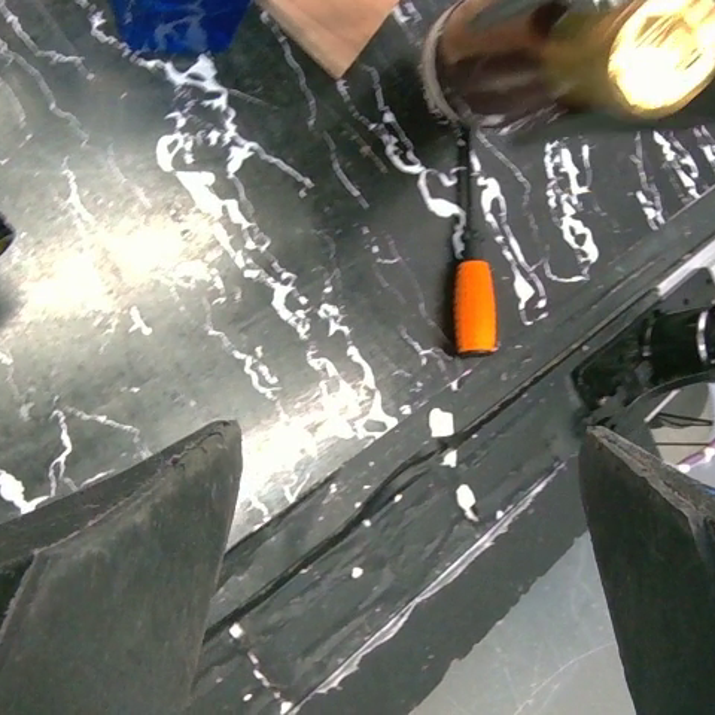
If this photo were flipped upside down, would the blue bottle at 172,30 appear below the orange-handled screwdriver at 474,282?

yes

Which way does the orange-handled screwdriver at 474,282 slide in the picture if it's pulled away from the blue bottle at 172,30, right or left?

right

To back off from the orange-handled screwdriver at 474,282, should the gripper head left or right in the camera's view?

left

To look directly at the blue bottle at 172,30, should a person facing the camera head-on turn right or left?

right

